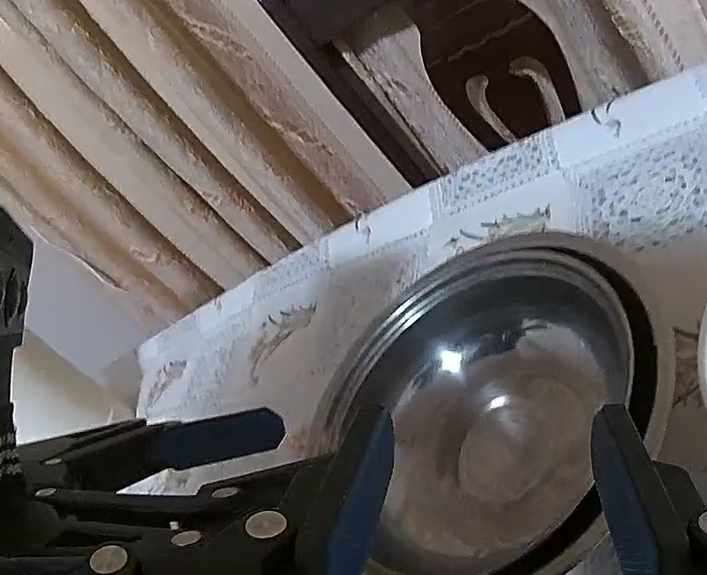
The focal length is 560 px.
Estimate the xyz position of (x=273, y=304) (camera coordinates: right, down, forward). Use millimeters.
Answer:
(-73, 15, 503)

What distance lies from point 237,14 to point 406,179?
327mm

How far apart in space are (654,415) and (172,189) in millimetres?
831

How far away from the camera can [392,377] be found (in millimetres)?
257

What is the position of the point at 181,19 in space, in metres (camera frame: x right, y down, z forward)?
(-0.261, -0.364, 0.696)

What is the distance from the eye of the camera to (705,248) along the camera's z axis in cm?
22.0

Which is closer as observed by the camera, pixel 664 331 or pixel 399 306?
pixel 664 331

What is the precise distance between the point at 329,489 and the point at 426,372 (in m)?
0.165

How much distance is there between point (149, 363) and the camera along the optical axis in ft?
2.141

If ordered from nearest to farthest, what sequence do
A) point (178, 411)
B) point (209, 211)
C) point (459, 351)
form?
point (459, 351)
point (178, 411)
point (209, 211)

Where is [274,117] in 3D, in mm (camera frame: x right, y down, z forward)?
(-119, -234, 757)

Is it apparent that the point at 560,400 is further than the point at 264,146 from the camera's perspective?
No

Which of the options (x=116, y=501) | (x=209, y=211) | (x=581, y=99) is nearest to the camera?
(x=116, y=501)

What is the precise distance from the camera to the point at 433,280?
0.837 ft

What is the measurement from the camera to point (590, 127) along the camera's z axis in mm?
326

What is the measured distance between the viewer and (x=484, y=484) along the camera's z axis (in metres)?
0.221

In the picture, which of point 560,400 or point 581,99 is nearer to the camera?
point 560,400

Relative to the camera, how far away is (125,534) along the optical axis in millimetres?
115

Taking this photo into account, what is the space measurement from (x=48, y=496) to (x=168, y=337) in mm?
522

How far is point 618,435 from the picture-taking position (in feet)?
0.313

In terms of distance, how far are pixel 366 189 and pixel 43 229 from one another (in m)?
0.755

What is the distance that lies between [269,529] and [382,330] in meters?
0.182

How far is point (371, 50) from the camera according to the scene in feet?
2.243
